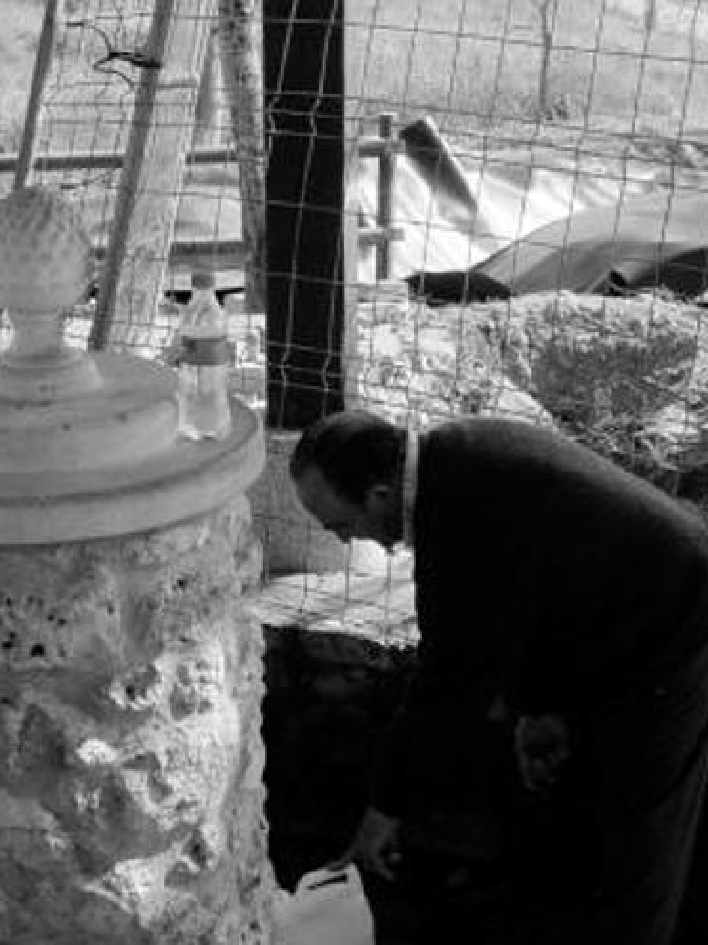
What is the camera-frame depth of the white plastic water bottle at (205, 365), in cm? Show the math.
Edge pixels: (202, 271), (202, 439)
Physical span across the view ≈ 31.2 cm
Span in the image = 439 - 271 = 168 px
Focal length ≈ 1700 px
Depth = focal length * physical span / span in the image = 1700 * 31.2 / 168 = 315.7 cm
